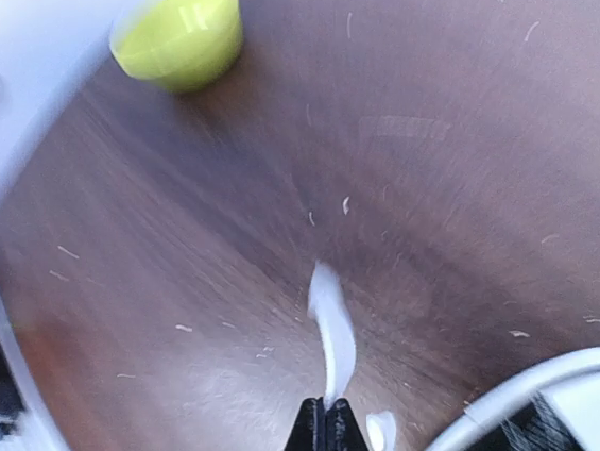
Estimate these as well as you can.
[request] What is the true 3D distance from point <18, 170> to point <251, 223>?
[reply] 34.4 centimetres
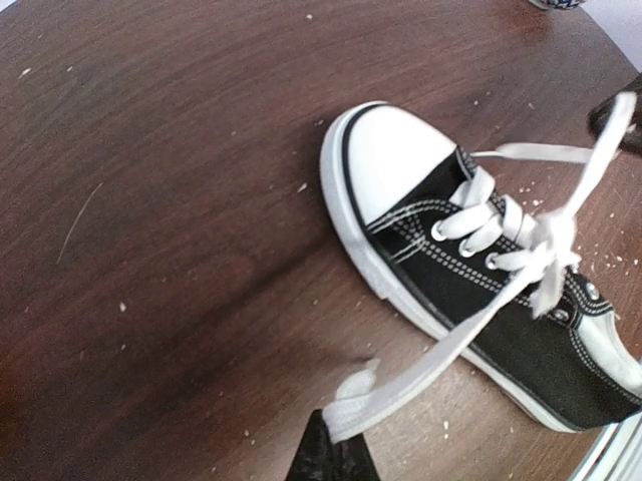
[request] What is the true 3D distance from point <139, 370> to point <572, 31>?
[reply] 59.7 centimetres
